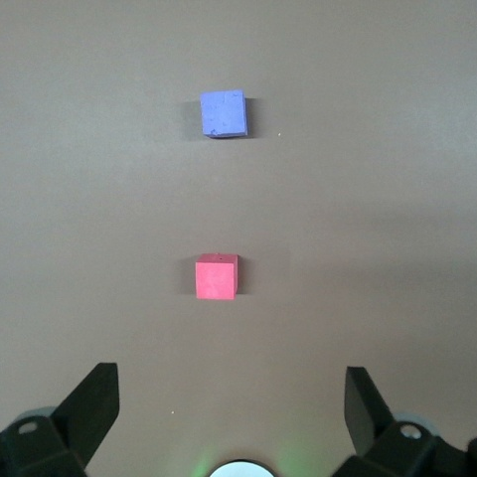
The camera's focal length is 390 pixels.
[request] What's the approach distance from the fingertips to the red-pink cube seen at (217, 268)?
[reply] Approximately 42.9 cm
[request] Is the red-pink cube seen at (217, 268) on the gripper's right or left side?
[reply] Left
